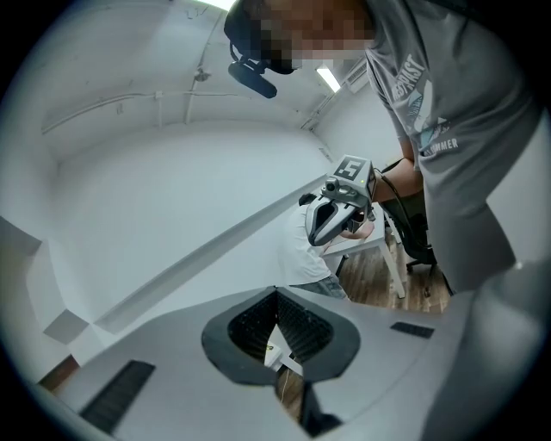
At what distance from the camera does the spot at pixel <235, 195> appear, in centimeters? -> 119.1 cm
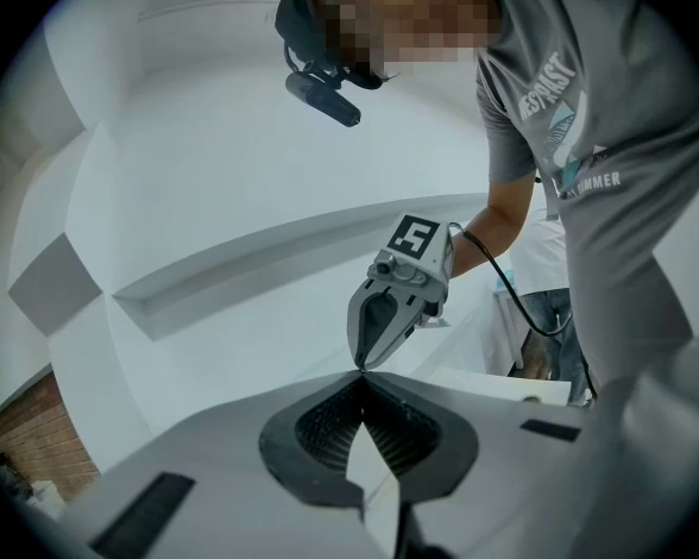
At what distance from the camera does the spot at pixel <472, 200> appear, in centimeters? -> 91.0 cm
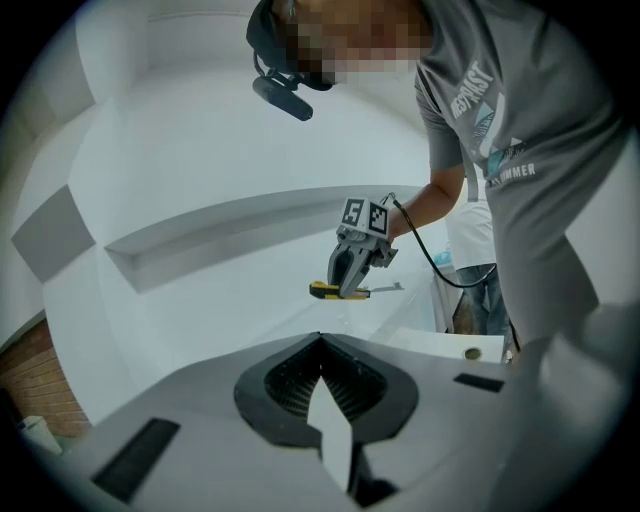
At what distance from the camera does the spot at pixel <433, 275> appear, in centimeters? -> 110.6 cm
